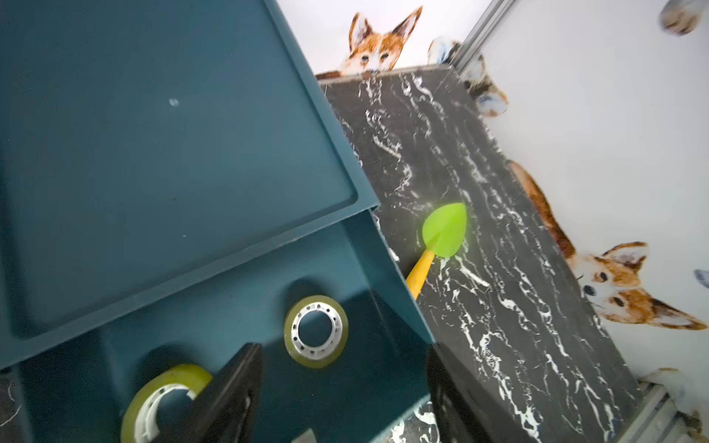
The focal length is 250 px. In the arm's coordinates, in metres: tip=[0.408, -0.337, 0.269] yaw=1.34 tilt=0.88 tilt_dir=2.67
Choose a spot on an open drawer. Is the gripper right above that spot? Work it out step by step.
Open drawer: pixel (383, 268)
Where the gripper would land: (309, 339)
Error right in the picture ~ 0.045 m
Error up in the picture ~ 0.044 m
Picture right, in the arm's axes = (cos(yaw), sin(yaw)) = (cos(1.34), sin(1.34)) = (0.229, 0.973)
Picture up, in the arm's axes = (-sin(yaw), cos(yaw)) = (-0.973, 0.229)
Move = error right * picture right + error up * picture up = 0.045 * (0.229, 0.973) + 0.044 * (-0.973, 0.229) = (-0.033, 0.054) m
New position = tip + move = (0.408, -0.337) + (-0.033, 0.054) = (0.375, -0.283) m
Distance to move = sqrt((-0.033)**2 + 0.054**2) = 0.063 m
Lined up (within 0.02 m)? 0.063 >= 0.02, so no
